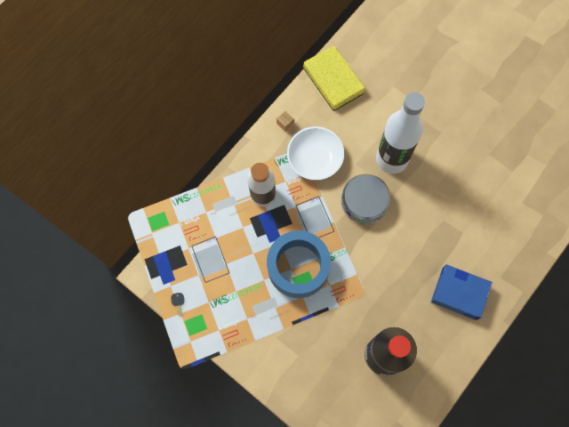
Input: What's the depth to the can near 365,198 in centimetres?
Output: Close to 113 cm.
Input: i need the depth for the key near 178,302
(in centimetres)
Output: 111 cm.
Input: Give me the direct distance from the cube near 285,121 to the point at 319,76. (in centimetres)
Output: Looks like 11 cm.
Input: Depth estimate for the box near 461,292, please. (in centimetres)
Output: Roughly 108 cm.
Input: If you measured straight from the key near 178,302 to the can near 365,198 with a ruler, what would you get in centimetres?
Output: It comes to 37 cm.
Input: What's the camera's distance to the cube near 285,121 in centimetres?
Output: Roughly 118 cm from the viewpoint.
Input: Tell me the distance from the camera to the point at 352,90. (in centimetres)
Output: Roughly 120 cm from the viewpoint.
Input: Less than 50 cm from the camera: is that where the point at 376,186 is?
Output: Nope.
